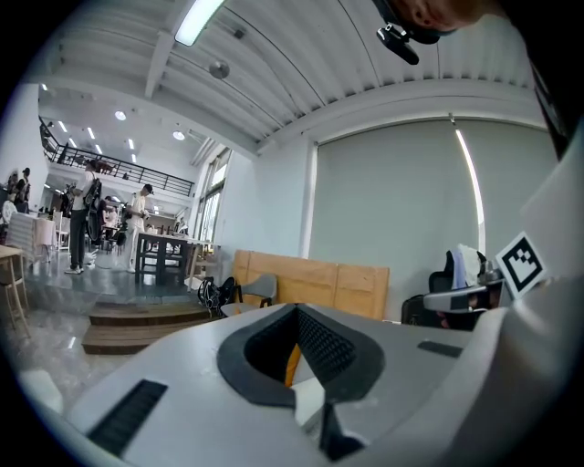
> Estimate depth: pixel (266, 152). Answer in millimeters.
2104 millimeters, roughly.
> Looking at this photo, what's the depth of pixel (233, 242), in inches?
Maybe 89.5 inches.
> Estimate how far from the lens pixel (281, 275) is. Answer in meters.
1.449 meters, roughly.
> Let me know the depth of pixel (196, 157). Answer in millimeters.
I'd estimate 4941 millimeters.
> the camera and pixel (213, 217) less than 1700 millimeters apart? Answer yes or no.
no
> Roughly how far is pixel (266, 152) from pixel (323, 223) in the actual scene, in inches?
roughly 63.4 inches
